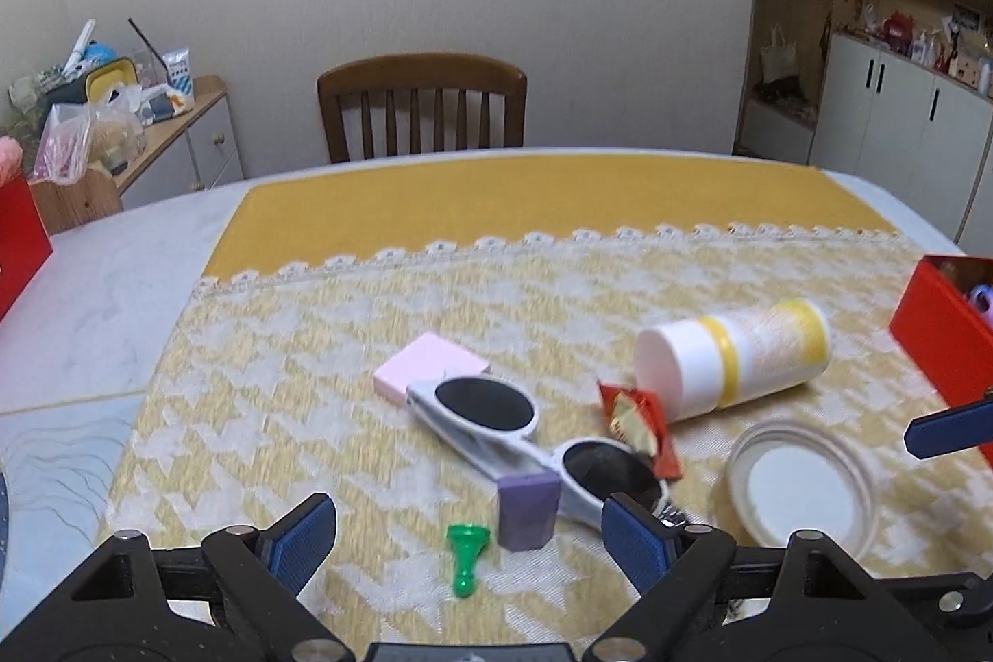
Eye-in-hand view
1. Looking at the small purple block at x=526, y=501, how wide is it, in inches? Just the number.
0.8
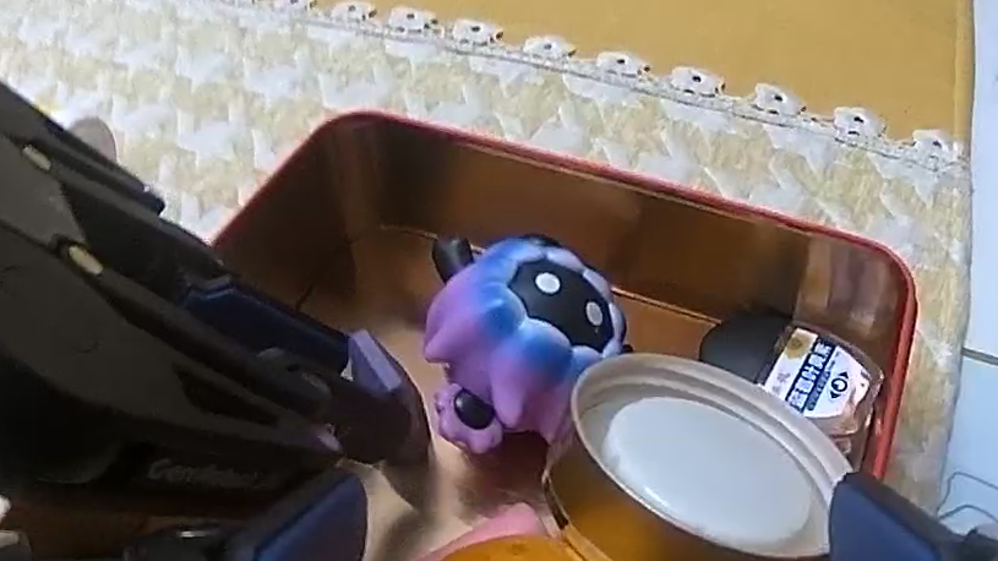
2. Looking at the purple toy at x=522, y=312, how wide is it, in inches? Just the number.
2.1
